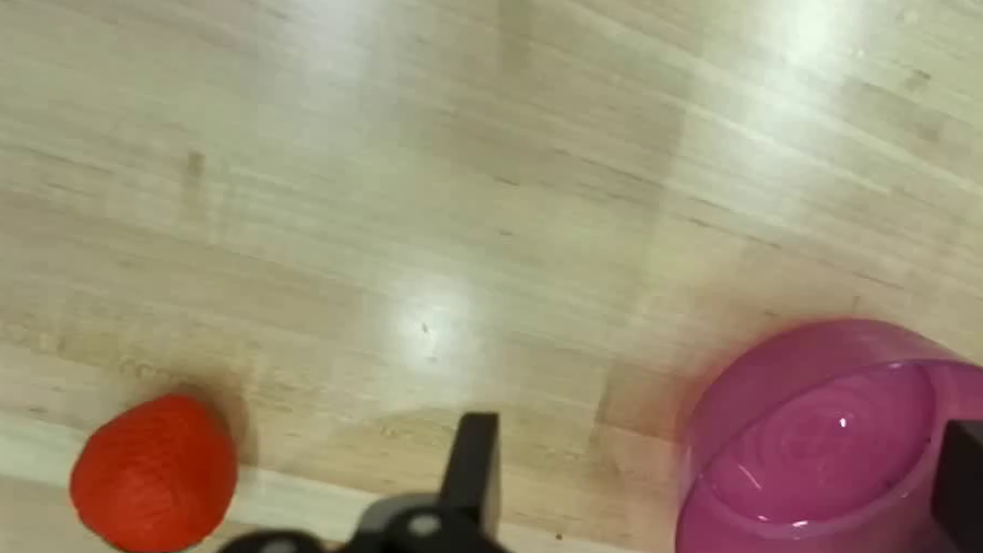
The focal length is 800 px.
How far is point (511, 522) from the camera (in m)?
0.295
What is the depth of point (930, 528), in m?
0.303
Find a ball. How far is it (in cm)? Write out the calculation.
Location: (155, 474)
Endpoints: (123, 412), (190, 547)
Apparent size = √((190 − 123)² + (547 − 412)²) = 151 px
True size ≈ 4.4 cm
Distance = focal length × true size ÷ apparent size = 800 × 4.4 ÷ 151 = 23.3 cm
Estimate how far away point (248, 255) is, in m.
0.232
